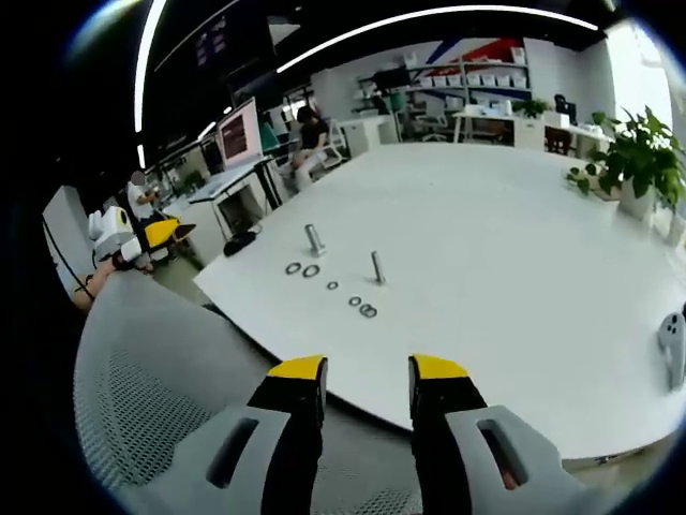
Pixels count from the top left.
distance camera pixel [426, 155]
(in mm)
891 millimetres
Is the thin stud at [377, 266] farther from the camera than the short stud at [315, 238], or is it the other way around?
the short stud
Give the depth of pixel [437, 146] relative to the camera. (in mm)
991 millimetres
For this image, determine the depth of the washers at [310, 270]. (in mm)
436 millimetres
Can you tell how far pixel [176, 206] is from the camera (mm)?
2050 millimetres
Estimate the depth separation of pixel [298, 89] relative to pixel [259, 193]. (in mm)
2764 millimetres
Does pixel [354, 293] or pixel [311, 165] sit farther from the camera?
pixel [311, 165]
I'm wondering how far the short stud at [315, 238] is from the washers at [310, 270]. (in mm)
66 millimetres
